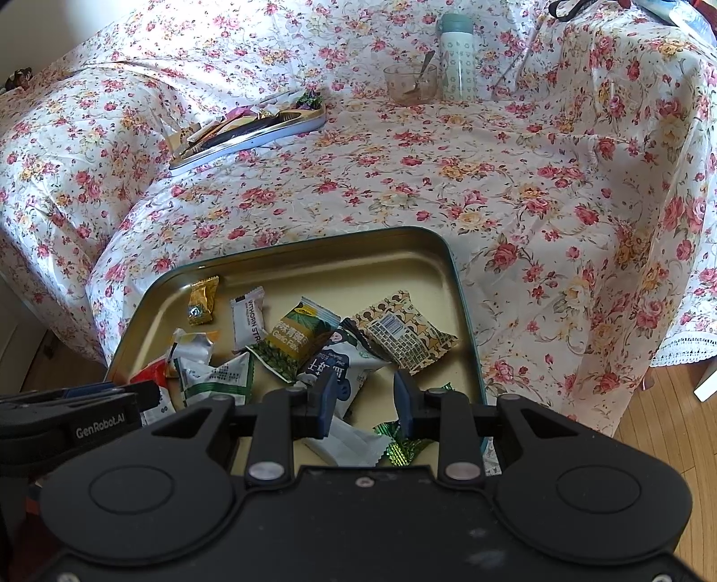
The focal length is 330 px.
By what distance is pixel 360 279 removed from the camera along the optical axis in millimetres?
292

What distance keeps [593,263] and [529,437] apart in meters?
0.265

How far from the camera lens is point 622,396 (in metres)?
0.248

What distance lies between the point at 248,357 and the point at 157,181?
1.634ft

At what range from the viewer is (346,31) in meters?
0.489

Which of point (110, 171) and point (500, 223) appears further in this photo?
point (110, 171)

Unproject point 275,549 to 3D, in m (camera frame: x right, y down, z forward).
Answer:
(-0.014, 0.038, 0.037)

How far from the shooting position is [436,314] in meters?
0.255

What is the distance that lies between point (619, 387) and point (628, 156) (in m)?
0.226

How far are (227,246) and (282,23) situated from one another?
469 mm

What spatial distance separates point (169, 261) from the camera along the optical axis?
344 millimetres

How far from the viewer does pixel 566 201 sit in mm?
293

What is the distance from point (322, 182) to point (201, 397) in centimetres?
28.3

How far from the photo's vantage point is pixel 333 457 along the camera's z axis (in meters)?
0.180

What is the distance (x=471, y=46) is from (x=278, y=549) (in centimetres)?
67.8

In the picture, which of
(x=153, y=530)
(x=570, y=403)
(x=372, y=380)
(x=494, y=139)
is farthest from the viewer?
(x=494, y=139)

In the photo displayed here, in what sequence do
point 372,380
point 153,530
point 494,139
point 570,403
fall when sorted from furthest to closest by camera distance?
point 494,139, point 570,403, point 372,380, point 153,530

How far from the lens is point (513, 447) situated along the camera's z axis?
0.216 feet

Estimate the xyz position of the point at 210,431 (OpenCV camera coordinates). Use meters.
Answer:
(-0.036, 0.032, 0.066)

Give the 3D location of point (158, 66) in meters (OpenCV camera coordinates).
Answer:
(-0.452, -0.492, 0.492)

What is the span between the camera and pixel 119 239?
0.401 meters

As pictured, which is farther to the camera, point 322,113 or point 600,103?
point 322,113
